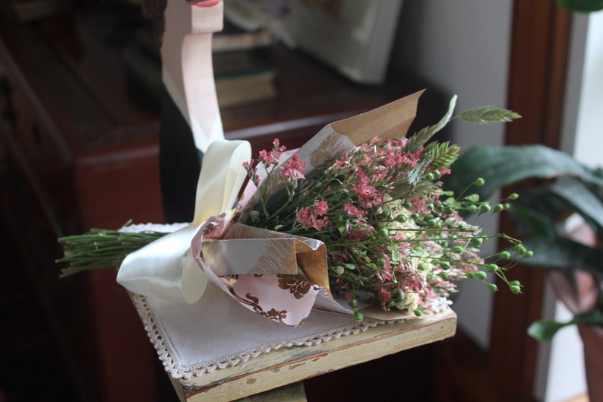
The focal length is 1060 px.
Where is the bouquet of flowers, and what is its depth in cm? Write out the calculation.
Location: (355, 223)
Opposite edges: (63, 238), (515, 196)
Apparent size = sqrt((515 - 63)**2 + (238 - 196)**2) = 454 px
True size ~ 36.2 cm
Depth = focal length * true size / apparent size = 1060 * 36.2 / 454 = 84.5 cm
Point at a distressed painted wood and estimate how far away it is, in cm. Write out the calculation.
Location: (314, 360)
Opposite edges: (180, 394), (456, 321)
Apparent size = sqrt((456 - 180)**2 + (394 - 321)**2) = 285 px
True size ~ 22.6 cm
Depth = focal length * true size / apparent size = 1060 * 22.6 / 285 = 84.1 cm
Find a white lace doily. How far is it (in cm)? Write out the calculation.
Location: (225, 328)
Opposite edges: (143, 321), (386, 321)
Apparent size = 386 - 143 = 243 px
True size ~ 19.8 cm
Depth = focal length * true size / apparent size = 1060 * 19.8 / 243 = 86.4 cm
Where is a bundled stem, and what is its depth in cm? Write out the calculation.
Location: (101, 248)
Opposite edges: (56, 260), (166, 233)
Apparent size = sqrt((166 - 56)**2 + (260 - 233)**2) = 113 px
True size ~ 10.2 cm
Depth = focal length * true size / apparent size = 1060 * 10.2 / 113 = 95.7 cm
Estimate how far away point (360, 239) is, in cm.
84.1
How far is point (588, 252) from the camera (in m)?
1.32
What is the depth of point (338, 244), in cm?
84.0
